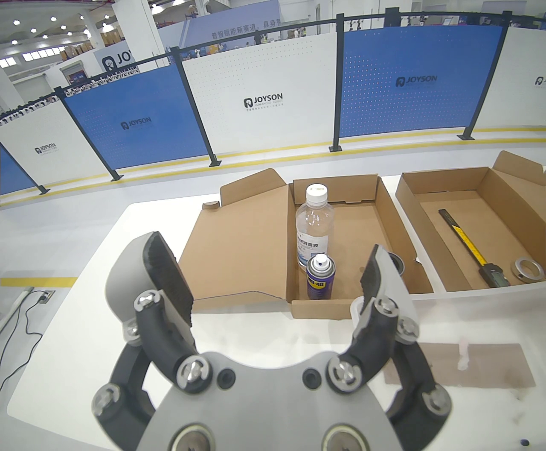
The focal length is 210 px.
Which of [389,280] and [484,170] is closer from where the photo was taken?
[389,280]

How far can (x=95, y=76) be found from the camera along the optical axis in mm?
1934

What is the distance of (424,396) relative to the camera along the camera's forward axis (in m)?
0.064

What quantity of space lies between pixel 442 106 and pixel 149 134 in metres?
3.255

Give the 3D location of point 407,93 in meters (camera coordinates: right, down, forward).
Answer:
(1.380, -1.403, 1.926)

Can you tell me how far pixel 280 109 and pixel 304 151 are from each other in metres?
0.519

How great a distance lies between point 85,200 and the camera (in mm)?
2456

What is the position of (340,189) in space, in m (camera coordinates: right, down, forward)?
(0.178, -0.111, 0.503)

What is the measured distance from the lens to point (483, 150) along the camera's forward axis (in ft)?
6.215

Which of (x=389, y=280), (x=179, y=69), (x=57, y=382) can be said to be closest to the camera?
(x=389, y=280)

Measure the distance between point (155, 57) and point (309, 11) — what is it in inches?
61.74

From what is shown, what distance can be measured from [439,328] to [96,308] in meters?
0.663

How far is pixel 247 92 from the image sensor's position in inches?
79.61

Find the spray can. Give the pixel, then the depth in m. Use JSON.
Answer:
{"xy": [321, 276], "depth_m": 0.298}

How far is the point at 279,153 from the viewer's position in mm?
2422

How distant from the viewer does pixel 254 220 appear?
47.2 cm

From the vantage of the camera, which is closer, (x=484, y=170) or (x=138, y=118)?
(x=484, y=170)

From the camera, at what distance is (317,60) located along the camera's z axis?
5.914ft
